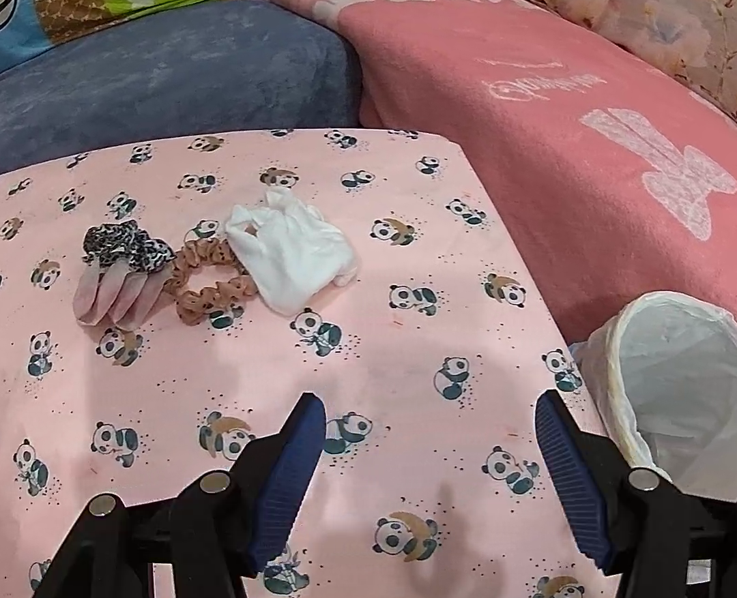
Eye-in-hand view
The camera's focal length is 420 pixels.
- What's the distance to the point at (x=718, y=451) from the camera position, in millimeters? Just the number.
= 310
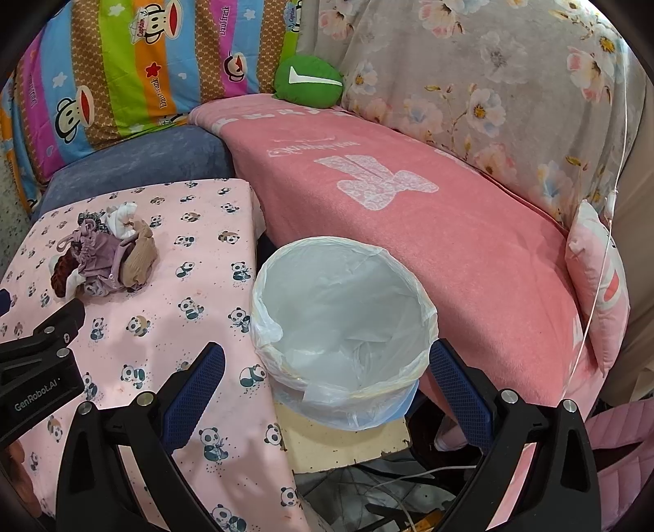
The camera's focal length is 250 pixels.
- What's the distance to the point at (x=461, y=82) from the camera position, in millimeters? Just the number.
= 604
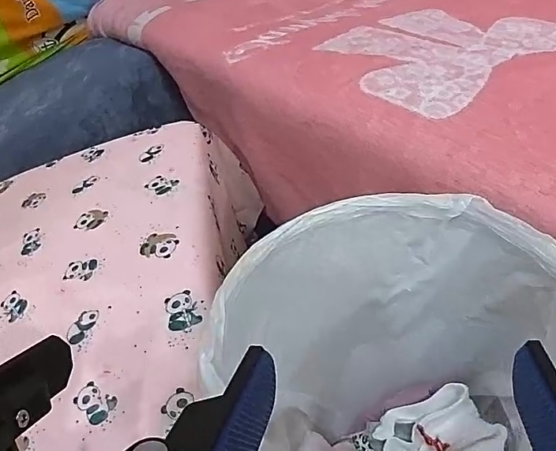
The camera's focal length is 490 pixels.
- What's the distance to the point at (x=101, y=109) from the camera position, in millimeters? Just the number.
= 790
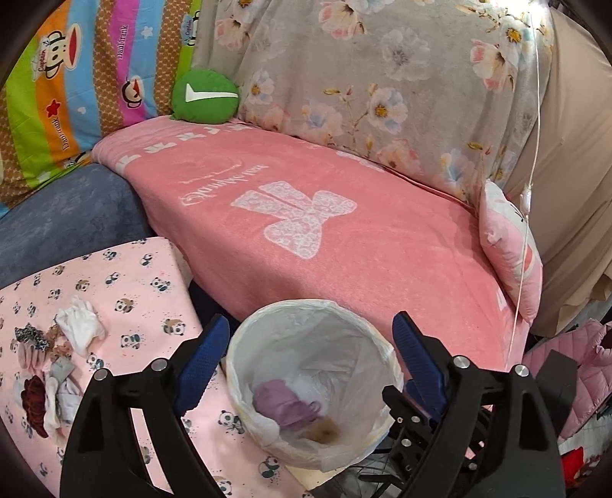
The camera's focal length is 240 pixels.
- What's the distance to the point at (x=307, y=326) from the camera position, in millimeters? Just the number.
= 396
